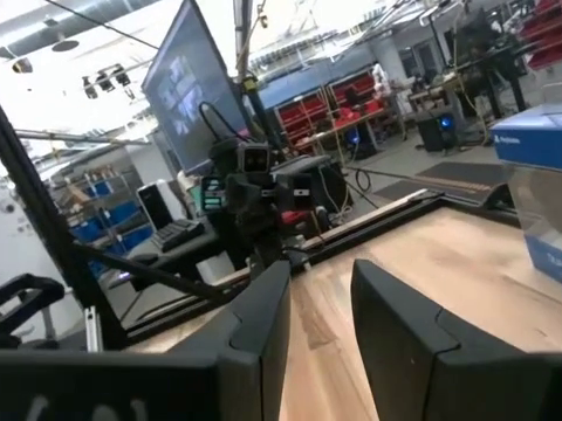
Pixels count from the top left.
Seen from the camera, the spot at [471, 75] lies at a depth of 445.4 cm.
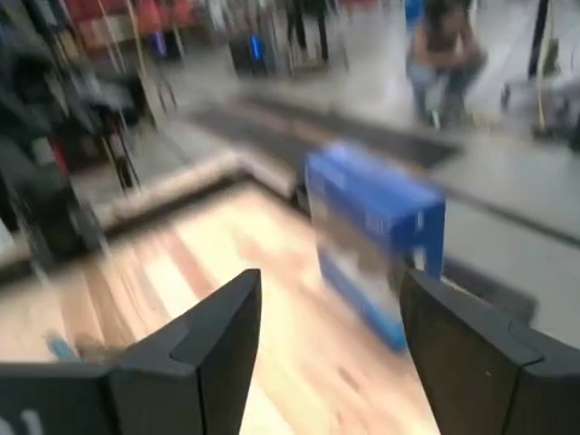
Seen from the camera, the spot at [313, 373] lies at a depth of 43.4 cm.
